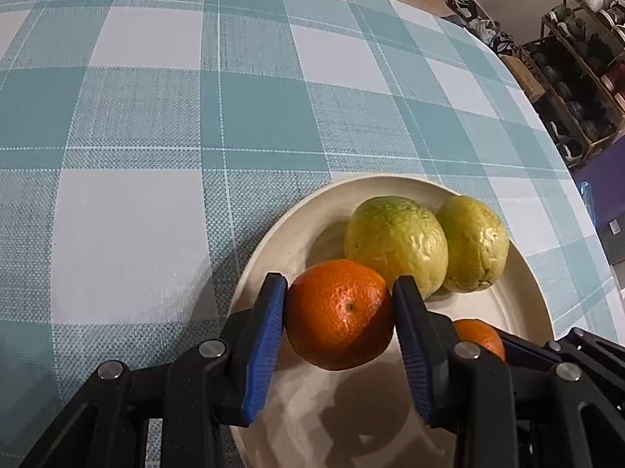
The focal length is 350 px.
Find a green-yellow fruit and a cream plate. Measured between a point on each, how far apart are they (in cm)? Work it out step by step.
Green-yellow fruit: at (394, 235), depth ≈ 15.9 cm
Cream plate: at (338, 449), depth ≈ 13.9 cm
Difference across the image ≈ 11.2 cm
Depth difference = 15.9 - 13.9 = 2.0 cm
Straight-line distance = sqrt(difference across the image^2 + depth difference^2) = sqrt(11.2^2 + 2.0^2) = 11.4 cm
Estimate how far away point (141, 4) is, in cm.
23.3
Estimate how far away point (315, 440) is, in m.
0.137
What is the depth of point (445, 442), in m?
0.160
